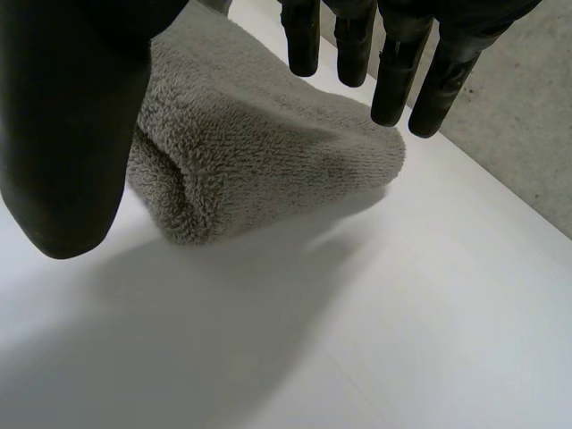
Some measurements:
- Is the gap between the camera and point (x=487, y=131) smaller than 30 cm?
- no
- I need to know if point (x=549, y=233) is closer than 70 cm to the camera.
- yes
- Please tell me the depth of point (x=522, y=107) as seen from the camera.
- approximately 53.2 cm
- Please compute the straight-line distance between point (x=500, y=125) and point (x=522, y=107).
- approximately 3.7 cm
- Figure out whether point (x=528, y=263) or point (x=500, y=125) is nearer the camera.
- point (x=528, y=263)
